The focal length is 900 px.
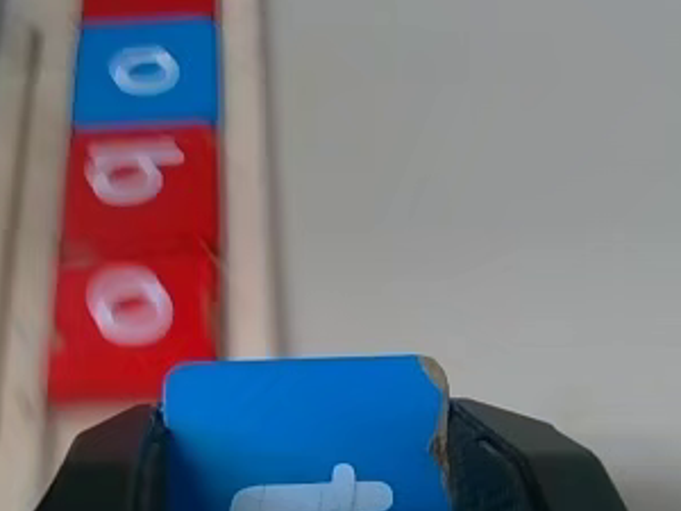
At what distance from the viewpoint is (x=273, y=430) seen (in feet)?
0.30

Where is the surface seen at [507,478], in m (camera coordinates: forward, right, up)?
(0.079, 0.014, -0.019)

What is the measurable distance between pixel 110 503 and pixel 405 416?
0.111ft

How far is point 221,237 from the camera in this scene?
178mm

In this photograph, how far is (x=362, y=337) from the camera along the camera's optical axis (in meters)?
0.17

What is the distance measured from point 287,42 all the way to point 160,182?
0.177 feet

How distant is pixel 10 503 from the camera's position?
0.15m

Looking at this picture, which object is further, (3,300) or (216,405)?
(3,300)

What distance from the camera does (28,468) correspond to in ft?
0.49

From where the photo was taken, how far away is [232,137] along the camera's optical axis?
7.60 inches

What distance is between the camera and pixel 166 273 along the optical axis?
164 mm

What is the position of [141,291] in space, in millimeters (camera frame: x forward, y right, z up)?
(162, -37, -7)

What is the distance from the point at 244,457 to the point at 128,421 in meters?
0.01

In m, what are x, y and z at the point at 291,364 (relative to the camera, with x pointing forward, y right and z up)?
(0.098, -0.005, -0.012)

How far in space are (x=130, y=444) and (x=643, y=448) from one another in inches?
4.06

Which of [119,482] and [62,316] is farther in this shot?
[62,316]

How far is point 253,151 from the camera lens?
0.19m

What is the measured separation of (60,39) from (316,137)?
0.07 meters

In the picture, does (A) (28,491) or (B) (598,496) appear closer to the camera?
(B) (598,496)

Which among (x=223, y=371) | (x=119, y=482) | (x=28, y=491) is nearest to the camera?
(x=119, y=482)

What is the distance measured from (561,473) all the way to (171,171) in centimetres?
11.8

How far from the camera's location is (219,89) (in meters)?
0.19

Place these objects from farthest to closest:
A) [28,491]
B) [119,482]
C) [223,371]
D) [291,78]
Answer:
[291,78] → [28,491] → [223,371] → [119,482]
